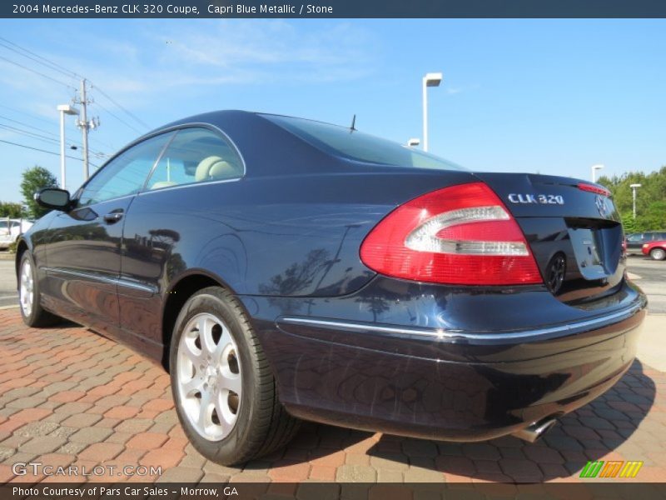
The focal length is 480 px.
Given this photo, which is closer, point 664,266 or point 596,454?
point 596,454

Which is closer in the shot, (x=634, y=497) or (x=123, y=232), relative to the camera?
(x=634, y=497)

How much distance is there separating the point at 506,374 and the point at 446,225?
48 cm

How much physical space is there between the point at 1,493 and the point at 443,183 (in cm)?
198

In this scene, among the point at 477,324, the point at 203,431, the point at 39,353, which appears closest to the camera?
the point at 477,324

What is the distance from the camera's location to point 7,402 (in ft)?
8.77

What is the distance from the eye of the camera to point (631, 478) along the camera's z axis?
2.04 meters

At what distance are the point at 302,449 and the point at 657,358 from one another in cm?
340

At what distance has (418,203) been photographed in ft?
5.15

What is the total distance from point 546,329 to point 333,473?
108cm

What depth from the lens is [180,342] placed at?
2207mm

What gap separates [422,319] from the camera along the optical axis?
1453 mm

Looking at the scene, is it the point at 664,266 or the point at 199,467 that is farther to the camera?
the point at 664,266

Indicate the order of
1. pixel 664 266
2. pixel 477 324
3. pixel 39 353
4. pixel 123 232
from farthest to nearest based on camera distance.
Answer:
pixel 664 266 → pixel 39 353 → pixel 123 232 → pixel 477 324

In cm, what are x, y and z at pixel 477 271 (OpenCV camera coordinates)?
(45, 7, 149)

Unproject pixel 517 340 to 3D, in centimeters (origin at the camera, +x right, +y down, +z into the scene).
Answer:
(55, 27, 143)

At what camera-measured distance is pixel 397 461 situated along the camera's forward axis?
6.95ft

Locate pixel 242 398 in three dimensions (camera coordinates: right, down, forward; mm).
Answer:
(-351, 577, 1859)

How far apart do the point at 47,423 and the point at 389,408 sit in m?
1.89

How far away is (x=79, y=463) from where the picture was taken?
2035mm

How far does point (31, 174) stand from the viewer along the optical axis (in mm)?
50875

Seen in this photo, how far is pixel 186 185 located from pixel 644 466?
254cm

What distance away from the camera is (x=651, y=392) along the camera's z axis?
10.4ft
